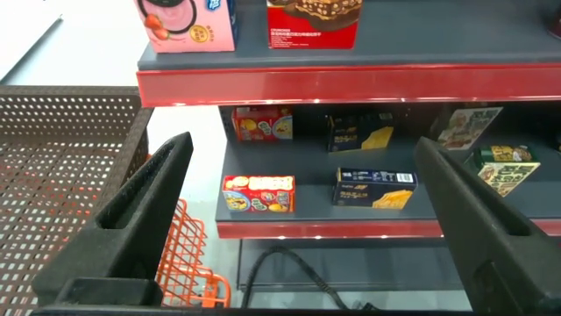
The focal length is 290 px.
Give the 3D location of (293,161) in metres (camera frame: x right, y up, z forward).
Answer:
(0.033, -0.001, 0.788)

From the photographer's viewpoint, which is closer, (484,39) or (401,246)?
(484,39)

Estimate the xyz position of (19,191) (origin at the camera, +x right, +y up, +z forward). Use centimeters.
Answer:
(-35.8, -4.3, 38.6)

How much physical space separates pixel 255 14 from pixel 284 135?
1.488 ft

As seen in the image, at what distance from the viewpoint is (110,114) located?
41.0cm

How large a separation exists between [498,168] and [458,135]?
5.94 inches

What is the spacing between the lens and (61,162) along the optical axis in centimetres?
41.9

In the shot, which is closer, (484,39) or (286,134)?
(484,39)

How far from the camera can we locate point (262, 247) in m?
1.145

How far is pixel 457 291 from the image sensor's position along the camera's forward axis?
1.030 metres

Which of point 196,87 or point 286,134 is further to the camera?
point 286,134

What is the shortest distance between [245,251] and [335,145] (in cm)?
61.5

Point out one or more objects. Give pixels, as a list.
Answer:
- looping black cable (294, 254)

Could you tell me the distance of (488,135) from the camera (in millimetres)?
771

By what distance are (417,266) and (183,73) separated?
1.096 metres

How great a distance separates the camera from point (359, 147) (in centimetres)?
77.8

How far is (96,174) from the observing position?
41.0 centimetres

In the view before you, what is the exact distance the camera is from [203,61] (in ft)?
1.062
